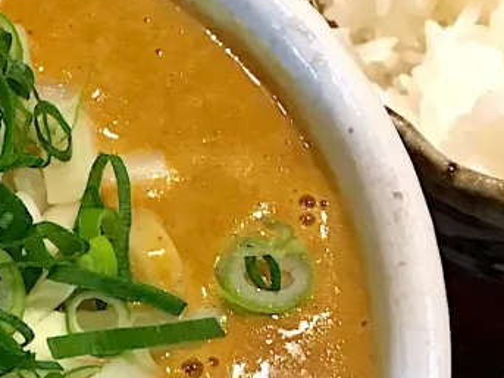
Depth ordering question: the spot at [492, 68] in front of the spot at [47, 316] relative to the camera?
Nope
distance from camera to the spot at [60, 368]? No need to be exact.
34 cm
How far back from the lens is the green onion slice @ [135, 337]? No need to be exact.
34 cm
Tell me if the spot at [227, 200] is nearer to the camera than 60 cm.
Yep
